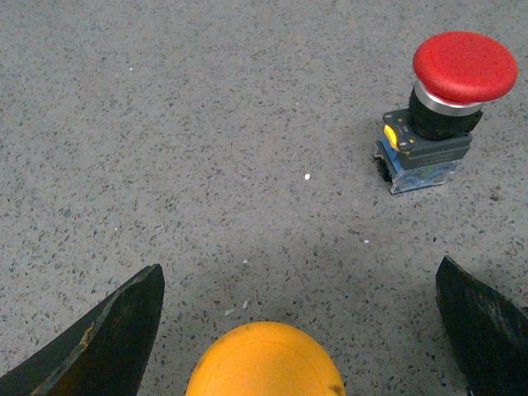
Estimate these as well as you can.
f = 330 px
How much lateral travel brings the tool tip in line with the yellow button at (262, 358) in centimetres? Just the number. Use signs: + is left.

1.1

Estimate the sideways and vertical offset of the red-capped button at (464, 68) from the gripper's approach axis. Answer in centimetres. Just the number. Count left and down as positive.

-6.8, -4.9

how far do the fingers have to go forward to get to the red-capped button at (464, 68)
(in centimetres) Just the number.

5.6

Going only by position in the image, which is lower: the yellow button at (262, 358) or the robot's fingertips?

the yellow button at (262, 358)

